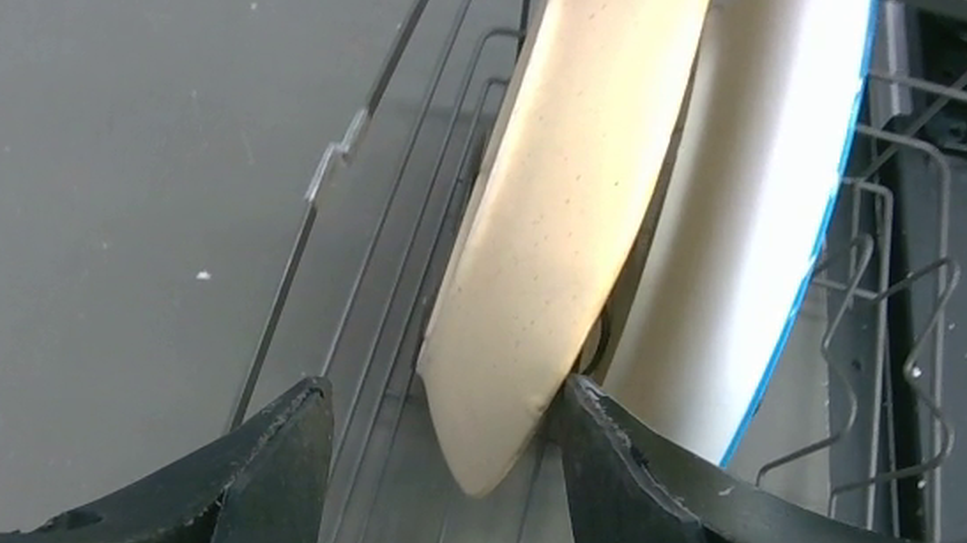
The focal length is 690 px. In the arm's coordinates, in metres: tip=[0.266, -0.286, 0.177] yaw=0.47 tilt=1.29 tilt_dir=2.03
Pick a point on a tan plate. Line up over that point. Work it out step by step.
Tan plate: pixel (589, 114)
Spot straight below the gripper: (443, 430)
Offset right in the picture ~ 0.031 m
Offset up in the picture ~ 0.050 m
Picture right, in the arm's axes = (cos(yaw), sin(yaw)) = (cos(0.47), sin(0.47)) = (0.892, 0.453)
Picture up, in the arm's axes = (-sin(yaw), cos(yaw)) = (-0.453, 0.892)
Move = offset right * picture right + offset up * picture up = 0.031 * (0.892, 0.453) + 0.050 * (-0.453, 0.892) = (0.005, 0.059) m
Target = tip + move = (0.266, -0.286) + (0.005, 0.059) = (0.271, -0.227) m
Length of the move = sqrt(0.005**2 + 0.059**2) = 0.059 m
Lined up before the move (within 0.02 m)? 0.059 >= 0.02, so no
